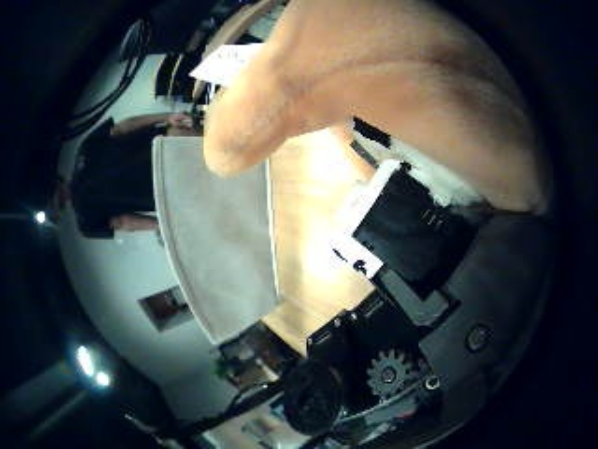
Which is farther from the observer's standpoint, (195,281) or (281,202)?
(281,202)

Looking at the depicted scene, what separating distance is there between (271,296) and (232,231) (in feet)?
0.53

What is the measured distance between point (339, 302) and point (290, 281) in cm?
9.6

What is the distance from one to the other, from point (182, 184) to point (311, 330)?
317 mm

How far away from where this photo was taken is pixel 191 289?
14.1 cm

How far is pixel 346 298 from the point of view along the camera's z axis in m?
0.16

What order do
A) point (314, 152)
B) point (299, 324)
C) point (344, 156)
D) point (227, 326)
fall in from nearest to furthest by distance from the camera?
point (344, 156)
point (314, 152)
point (227, 326)
point (299, 324)

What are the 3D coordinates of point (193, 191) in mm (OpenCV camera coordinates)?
(-119, -33, 134)

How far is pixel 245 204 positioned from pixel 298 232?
8.4cm

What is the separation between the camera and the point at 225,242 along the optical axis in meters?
0.17

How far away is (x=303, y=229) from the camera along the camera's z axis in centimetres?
19.0

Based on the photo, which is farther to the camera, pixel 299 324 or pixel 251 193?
pixel 299 324

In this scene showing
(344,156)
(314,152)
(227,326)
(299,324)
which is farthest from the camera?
(299,324)

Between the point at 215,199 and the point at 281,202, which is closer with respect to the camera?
the point at 215,199

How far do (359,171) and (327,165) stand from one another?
36mm

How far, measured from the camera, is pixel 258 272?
22.3cm

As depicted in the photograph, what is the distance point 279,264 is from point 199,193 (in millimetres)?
177

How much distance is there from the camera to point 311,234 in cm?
18.3

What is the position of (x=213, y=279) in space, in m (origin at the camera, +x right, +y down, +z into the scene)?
(-0.117, 0.081, 0.165)

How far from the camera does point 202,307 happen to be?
6.00 inches

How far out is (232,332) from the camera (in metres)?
0.19

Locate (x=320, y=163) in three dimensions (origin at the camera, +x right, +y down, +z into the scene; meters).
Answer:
(0.024, -0.064, 0.151)

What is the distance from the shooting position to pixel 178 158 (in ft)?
0.37
